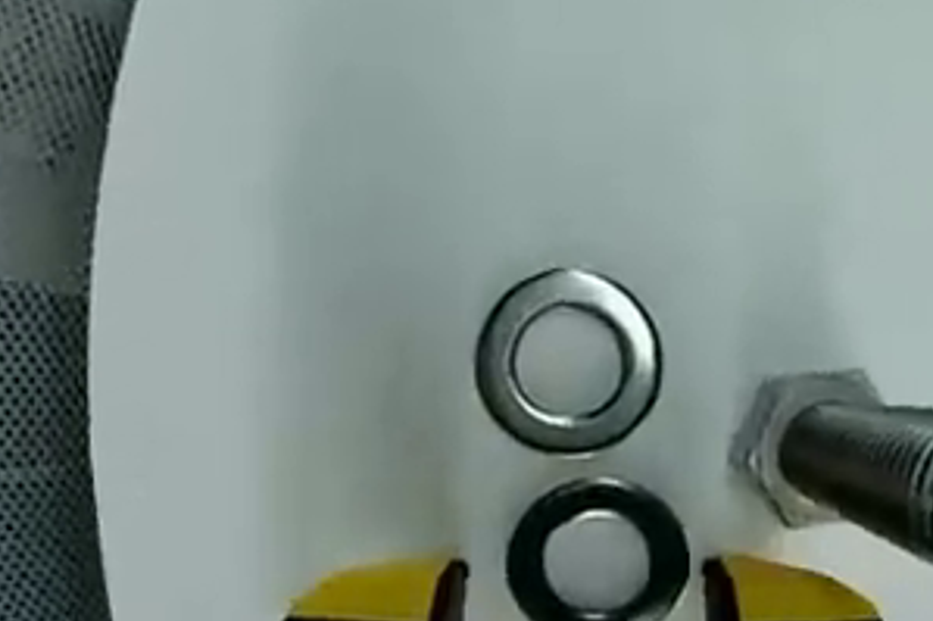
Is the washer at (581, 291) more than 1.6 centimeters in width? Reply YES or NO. YES
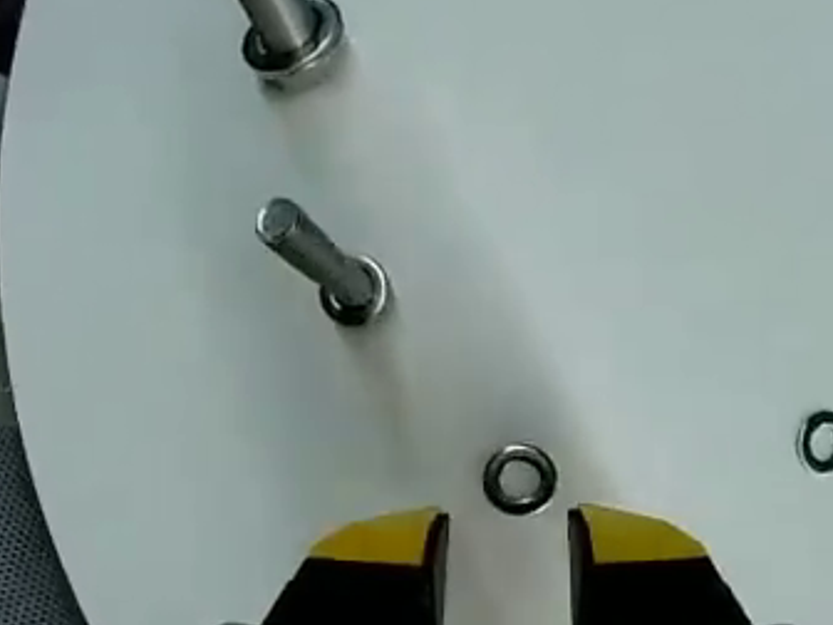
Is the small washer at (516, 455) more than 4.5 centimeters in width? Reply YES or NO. NO
